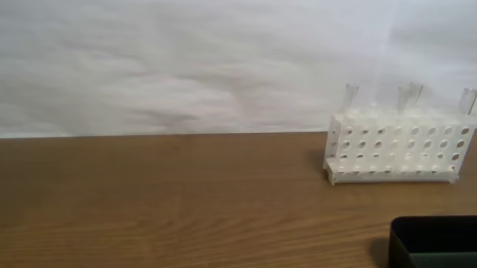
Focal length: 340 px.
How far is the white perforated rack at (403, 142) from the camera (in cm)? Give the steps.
Real size ≈ 18.6 cm
Edge pixels: (327, 133), (473, 132)
Size in the image = √((473 − 327)² + (133 − 132)²) = 146 px
Depth = focal length × real size / size in the image = 340 × 18.6 / 146 = 43.3 cm
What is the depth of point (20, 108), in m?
0.611
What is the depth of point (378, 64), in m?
0.581
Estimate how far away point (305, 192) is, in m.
0.459
